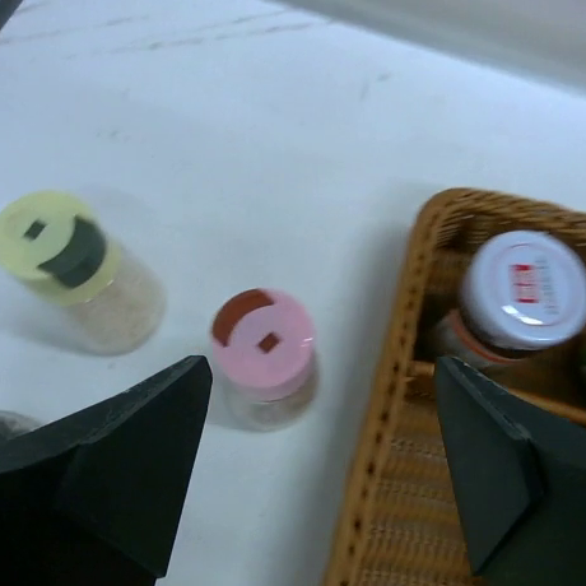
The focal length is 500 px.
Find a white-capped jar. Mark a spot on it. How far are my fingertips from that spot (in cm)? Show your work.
Where the fingertips would meet: at (320, 368), depth ≈ 14.9 cm
White-capped jar: at (528, 293), depth ≈ 24.5 cm
Forward = object depth − fingertip depth = 24.5 − 14.9 = 9.6 cm
Right of the fingertips ≈ 10.0 cm
Down from the fingertips ≈ -2.6 cm
Total distance = √(forward² + right² + down²) = √(9.6² + 10.0² + (-2.6)²) = 14.1 cm
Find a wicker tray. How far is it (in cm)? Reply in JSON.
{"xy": [398, 554], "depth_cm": 28.8}
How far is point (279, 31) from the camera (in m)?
0.421
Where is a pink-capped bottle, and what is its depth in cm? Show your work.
Position in the image: (261, 334)
Opposite edges: (216, 363), (315, 355)
Span in pixels = √((315 − 216)² + (363 − 355)²) = 99 px
True span ≈ 4.4 cm
Distance = focal length × true span ÷ span in pixels = 500 × 4.4 ÷ 99 = 22.2 cm
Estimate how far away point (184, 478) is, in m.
0.127
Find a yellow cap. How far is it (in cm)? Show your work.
Position in the image: (46, 238)
Opposite edges: (26, 285), (86, 206)
Span in pixels = √((86 − 26)² + (285 − 206)²) = 99 px
True span ≈ 4.5 cm
Distance = focal length × true span ÷ span in pixels = 500 × 4.5 ÷ 99 = 22.7 cm
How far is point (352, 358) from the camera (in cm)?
33.2
